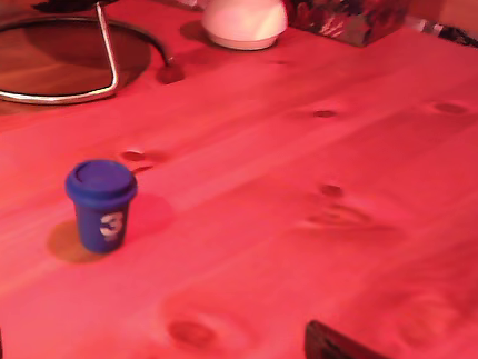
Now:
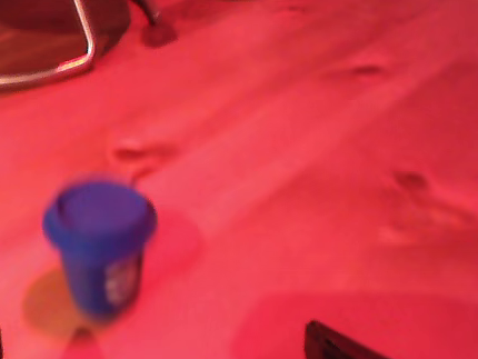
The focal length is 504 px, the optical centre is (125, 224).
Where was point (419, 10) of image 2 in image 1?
[384, 71]
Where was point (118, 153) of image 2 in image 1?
[125, 155]
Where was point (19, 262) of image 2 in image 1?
[47, 216]
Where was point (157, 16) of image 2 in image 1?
[170, 59]
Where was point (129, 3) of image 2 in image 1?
[151, 48]
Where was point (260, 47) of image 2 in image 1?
[247, 89]
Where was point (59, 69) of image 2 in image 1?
[90, 94]
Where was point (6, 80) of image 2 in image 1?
[50, 98]
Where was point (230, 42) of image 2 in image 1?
[225, 84]
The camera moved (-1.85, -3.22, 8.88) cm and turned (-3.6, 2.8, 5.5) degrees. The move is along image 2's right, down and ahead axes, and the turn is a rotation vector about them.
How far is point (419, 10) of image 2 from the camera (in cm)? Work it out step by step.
Match in image 1: (384, 71)
Lens distortion: small
Corrected for the turn = (384, 71) rotated by (3.6, -2.8, -5.5) degrees = (342, 17)
Disparity in x = 342 − 419 = -77 px
Pixels from centre = 342 − 125 = 217 px
Depth = (focal length × move right − pixels from centre × move ahead) / disparity = (504 × (-1.85) − 217 × 8.88) / (-77) = (-932.4 − 1926.96) / (-77) = -2859.36 / (-77) = 37.1 cm
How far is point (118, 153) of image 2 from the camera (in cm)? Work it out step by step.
Match in image 1: (125, 155)
Lens distortion: small
Corrected for the turn = (125, 155) rotated by (3.6, -2.8, -5.5) degrees = (92, 124)
Disparity in y = 124 − 153 = -29 px
Pixels from centre = 124 − 224 = -100 px
Depth = (focal length × move down − pixels from centre × move ahead) / disparity = (504 × (-3.22) − (-100) × 8.88) / (-29) = (-1622.88 − (-888)) / (-29) = -734.88 / (-29) = 25.3 cm
